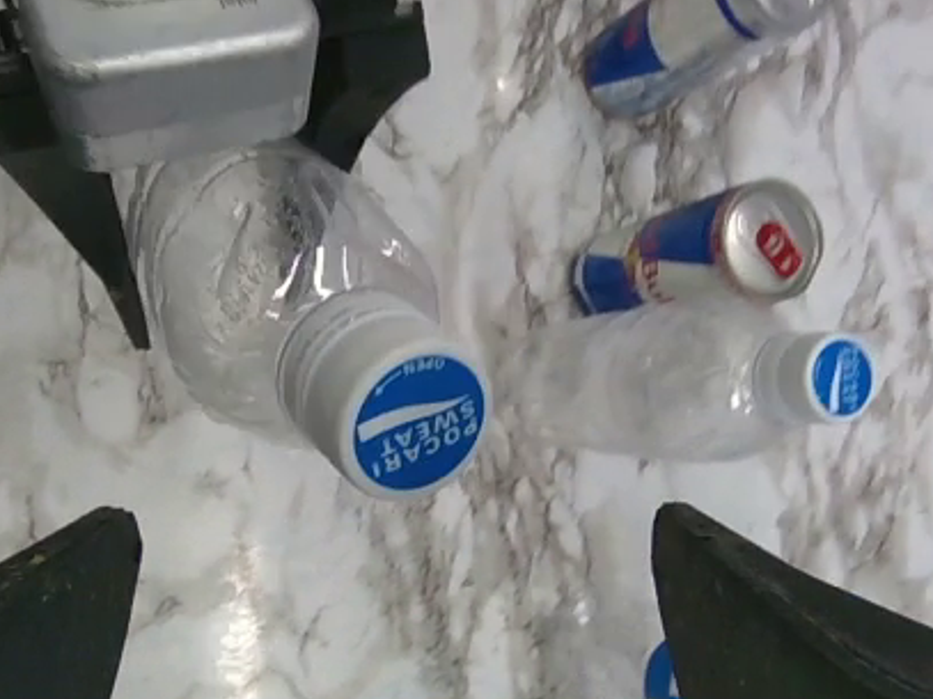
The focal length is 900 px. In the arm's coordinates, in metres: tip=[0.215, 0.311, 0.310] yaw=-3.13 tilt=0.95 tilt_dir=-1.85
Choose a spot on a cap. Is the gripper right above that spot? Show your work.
Cap: pixel (418, 420)
Where the gripper would land: (189, 466)
Gap right in the image ≈ 0.003 m
Gap up in the image ≈ 0.017 m
Image right, in the arm's axes = (cos(yaw), sin(yaw)) = (cos(-3.13), sin(-3.13)) = (-1.000, -0.012)
Image up, in the arm's axes = (-sin(yaw), cos(yaw)) = (0.012, -1.000)
Move = gap right × image right + gap up × image up = 0.003 × (-1.000, -0.012) + 0.017 × (0.012, -1.000) = (-0.003, -0.017) m
Target = tip + move = (0.215, 0.311) + (-0.003, -0.017) = (0.212, 0.294) m
Distance to move = √((-0.003)² + (-0.017)²) = 0.017 m
Lined up (within 0.02 m)? 0.017 < 0.02, so yes
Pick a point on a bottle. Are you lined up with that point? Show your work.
Bottle: pixel (241, 292)
Where the gripper would land: (189, 466)
Gap right in the image ≈ -0.020 m (as if seen from straight overhead; perspective puts the point's pixel right of the landing spot)
Gap up in the image ≈ 0.042 m
Image right, in the arm's axes = (cos(yaw), sin(yaw)) = (cos(-3.13), sin(-3.13)) = (-1.000, -0.012)
Image up, in the arm's axes = (-sin(yaw), cos(yaw)) = (0.012, -1.000)
Move = gap right × image right + gap up × image up = -0.020 × (-1.000, -0.012) + 0.042 × (0.012, -1.000) = (0.021, -0.042) m
Target = tip + move = (0.215, 0.311) + (0.021, -0.042) = (0.236, 0.269) m
Distance to move = √(0.021² + (-0.042)²) = 0.047 m
Lined up (within 0.02 m)? 0.047 ≥ 0.02, so no
